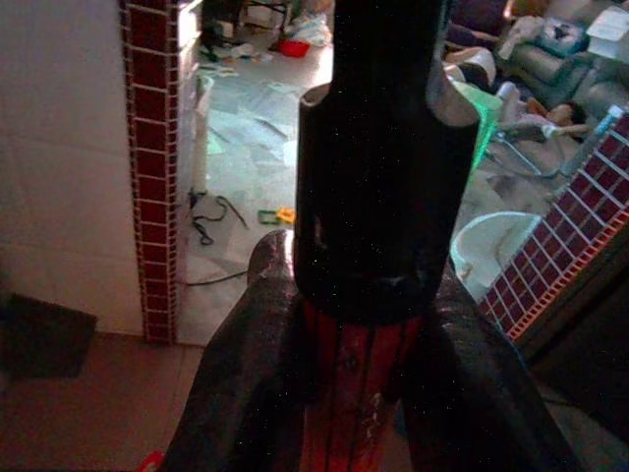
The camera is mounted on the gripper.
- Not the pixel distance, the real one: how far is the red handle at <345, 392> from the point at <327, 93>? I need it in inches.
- about 2.0 inches
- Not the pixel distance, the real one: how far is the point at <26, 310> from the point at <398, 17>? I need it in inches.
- about 40.0 inches
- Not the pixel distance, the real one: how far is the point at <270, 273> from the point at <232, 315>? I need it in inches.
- about 0.4 inches
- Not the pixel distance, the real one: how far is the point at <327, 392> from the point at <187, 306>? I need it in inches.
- about 40.2 inches
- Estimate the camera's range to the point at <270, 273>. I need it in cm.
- about 7.0 centimeters
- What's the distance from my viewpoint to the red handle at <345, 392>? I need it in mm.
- about 70 millimeters
